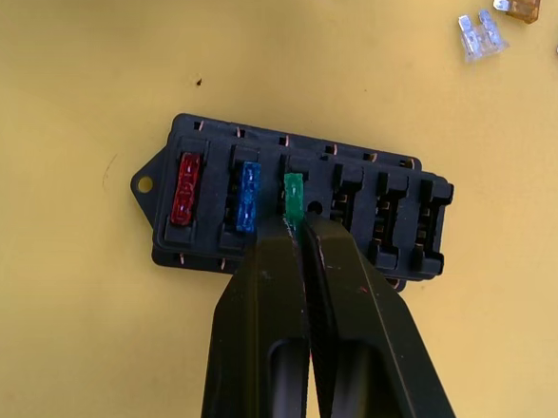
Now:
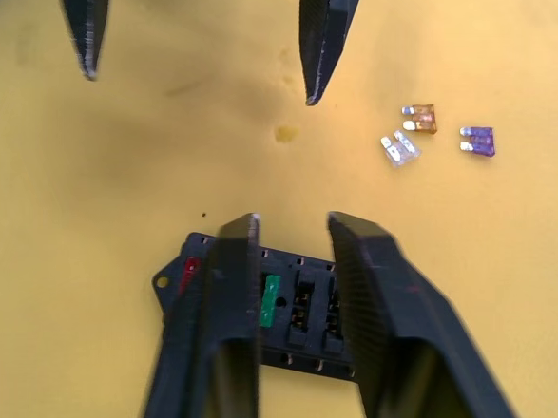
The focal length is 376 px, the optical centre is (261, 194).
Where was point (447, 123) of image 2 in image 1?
[552, 12]
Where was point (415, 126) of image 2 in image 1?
[510, 7]
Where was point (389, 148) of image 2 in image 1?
[467, 33]
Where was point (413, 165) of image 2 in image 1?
[490, 63]
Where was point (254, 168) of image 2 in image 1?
[277, 26]
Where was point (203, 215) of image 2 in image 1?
[198, 83]
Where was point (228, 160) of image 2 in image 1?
[242, 6]
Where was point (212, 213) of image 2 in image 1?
[209, 83]
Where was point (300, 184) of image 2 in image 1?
[337, 62]
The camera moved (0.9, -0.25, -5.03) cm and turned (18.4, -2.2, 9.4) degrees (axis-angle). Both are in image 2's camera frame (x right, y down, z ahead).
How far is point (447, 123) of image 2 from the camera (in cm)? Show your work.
In image 1: (552, 12)
Lens distortion: small
Corrected for the turn = (552, 12) rotated by (-18.4, 2.2, -9.4) degrees = (520, 101)
Disparity in x = 520 - 447 = 73 px
Pixels from centre = 520 - 261 = 259 px
Depth = (focal length · move right - pixels from centre · move ahead) / disparity = (376 · 0.9 - 259 · (-5.03)) / 73 = (338.4 - (-1302.77)) / 73 = 1641.17 / 73 = 22.5 cm
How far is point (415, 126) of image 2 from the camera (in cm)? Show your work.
In image 1: (510, 7)
Lens distortion: small
Corrected for the turn = (510, 7) rotated by (-18.4, 2.2, -9.4) degrees = (480, 103)
Disparity in x = 480 - 415 = 65 px
Pixels from centre = 480 - 261 = 219 px
Depth = (focal length · move right - pixels from centre · move ahead) / disparity = (376 · 0.9 - 219 · (-5.03)) / 65 = (338.4 - (-1101.57)) / 65 = 1439.97 / 65 = 22.2 cm
